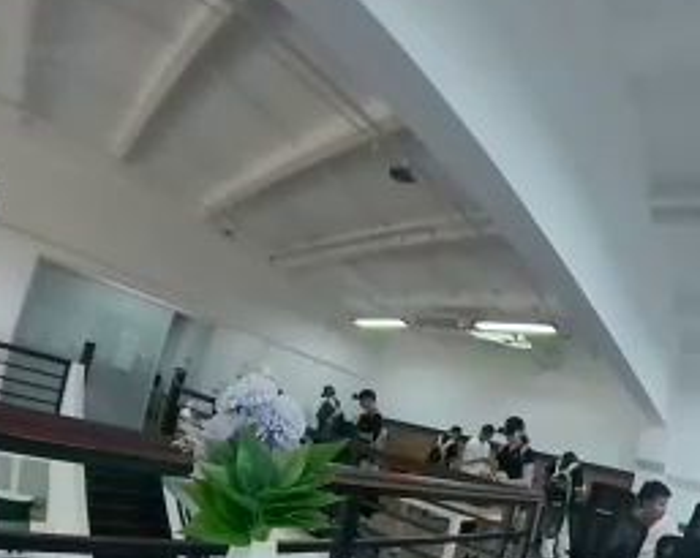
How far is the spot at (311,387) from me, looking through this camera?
Looks like 655.4 centimeters.
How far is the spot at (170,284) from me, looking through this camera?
Looks like 622.5 centimeters.
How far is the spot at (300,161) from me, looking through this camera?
Looks like 466.7 centimeters.
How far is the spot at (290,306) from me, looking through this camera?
Looks like 723.8 centimeters.
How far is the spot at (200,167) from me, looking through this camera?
Looks like 556.2 centimeters.
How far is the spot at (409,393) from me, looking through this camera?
Looks like 600.7 centimeters.
